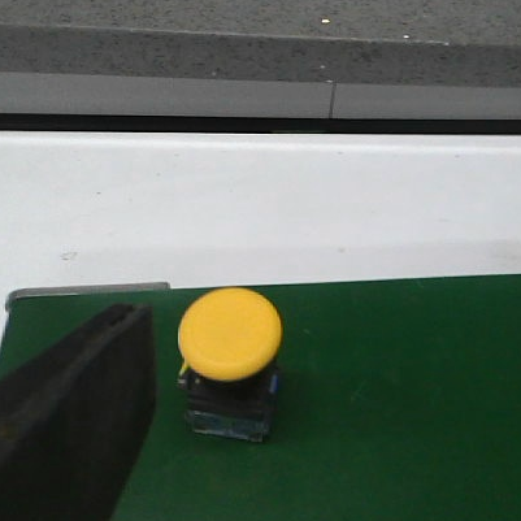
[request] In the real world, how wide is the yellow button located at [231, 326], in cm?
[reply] 4 centimetres
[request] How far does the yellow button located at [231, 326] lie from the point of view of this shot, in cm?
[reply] 24 centimetres
